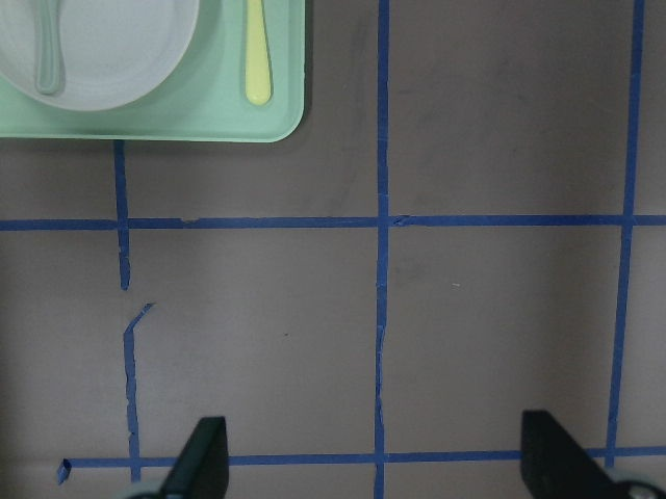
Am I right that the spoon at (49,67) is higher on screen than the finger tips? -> yes
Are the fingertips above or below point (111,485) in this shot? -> above
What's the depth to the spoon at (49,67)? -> 16.8 inches
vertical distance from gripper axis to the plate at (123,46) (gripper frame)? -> 8.3 inches up
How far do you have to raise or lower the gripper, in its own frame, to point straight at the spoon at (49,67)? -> 7.6 inches up
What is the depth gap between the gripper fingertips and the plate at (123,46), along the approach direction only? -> 11.5 inches
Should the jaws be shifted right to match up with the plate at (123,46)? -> no
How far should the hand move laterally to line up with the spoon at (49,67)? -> 10.6 inches to the left
